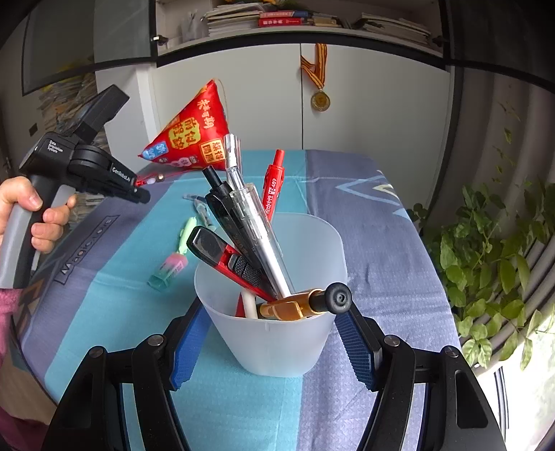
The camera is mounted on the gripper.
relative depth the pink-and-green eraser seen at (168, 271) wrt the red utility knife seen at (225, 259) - 4 inches
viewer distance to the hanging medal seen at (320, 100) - 23 inches
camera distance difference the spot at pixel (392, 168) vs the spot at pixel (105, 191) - 21 inches
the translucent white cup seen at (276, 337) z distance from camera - 3 inches
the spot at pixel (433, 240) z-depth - 19 inches
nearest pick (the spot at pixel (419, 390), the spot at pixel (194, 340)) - the spot at pixel (194, 340)
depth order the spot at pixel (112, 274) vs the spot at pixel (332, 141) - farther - the spot at pixel (332, 141)
